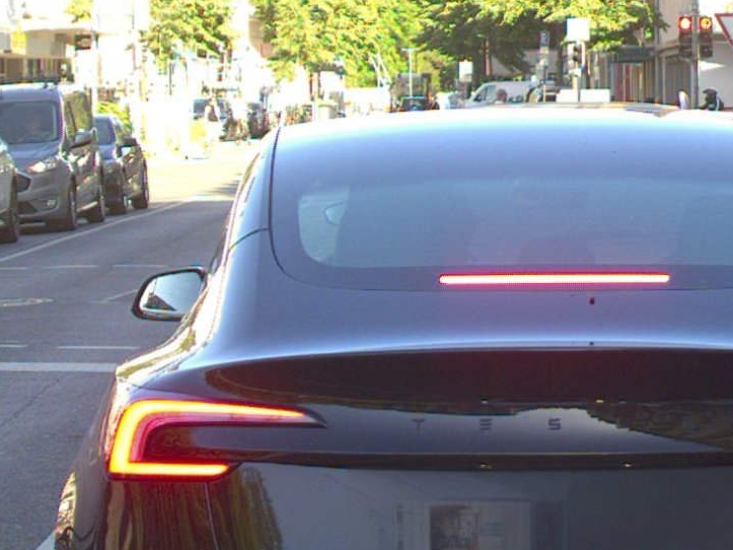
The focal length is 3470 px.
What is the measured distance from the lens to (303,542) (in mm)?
5742

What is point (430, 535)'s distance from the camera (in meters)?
5.77

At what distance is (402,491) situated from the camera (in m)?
5.80

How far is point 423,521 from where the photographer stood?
5693mm

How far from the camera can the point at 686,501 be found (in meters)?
5.75

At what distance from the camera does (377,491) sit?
580 cm

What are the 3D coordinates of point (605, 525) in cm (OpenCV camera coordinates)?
(40, 41, 576)

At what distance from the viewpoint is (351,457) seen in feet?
19.0

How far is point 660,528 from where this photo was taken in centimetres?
574

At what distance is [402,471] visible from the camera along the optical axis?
5774mm
